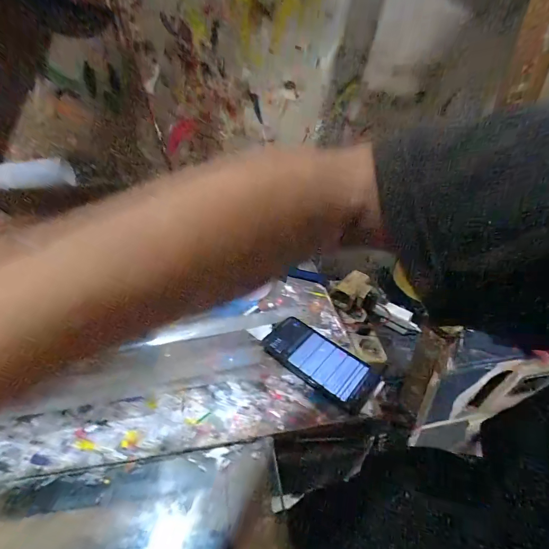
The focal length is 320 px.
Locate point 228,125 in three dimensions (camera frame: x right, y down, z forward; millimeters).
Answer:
(-78, -251, 537)

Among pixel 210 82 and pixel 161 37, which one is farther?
pixel 210 82

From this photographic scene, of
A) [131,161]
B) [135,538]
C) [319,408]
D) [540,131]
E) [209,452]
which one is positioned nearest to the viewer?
[135,538]

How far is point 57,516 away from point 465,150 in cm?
67.3

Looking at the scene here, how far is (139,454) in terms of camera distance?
0.34m

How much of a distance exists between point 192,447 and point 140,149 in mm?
464

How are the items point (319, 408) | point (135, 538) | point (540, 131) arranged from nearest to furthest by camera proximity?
point (135, 538) < point (319, 408) < point (540, 131)

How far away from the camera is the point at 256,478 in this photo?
341 mm

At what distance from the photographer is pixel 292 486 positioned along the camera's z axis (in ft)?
1.12

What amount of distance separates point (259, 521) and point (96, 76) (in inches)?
23.85

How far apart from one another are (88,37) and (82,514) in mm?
569

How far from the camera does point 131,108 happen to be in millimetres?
495

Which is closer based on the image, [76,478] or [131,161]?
[76,478]

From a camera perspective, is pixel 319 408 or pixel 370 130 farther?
pixel 370 130

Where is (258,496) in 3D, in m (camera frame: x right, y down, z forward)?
(-0.016, 0.231, 0.331)

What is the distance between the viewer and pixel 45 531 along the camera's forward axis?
0.28m

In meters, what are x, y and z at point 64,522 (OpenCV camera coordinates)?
(-0.193, 0.228, 0.292)

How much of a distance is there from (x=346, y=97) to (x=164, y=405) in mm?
541

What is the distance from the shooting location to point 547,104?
416 mm

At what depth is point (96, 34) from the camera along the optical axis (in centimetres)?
43.2

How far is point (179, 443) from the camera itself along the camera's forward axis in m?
0.35

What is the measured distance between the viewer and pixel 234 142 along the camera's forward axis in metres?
0.56

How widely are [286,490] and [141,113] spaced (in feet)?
1.83
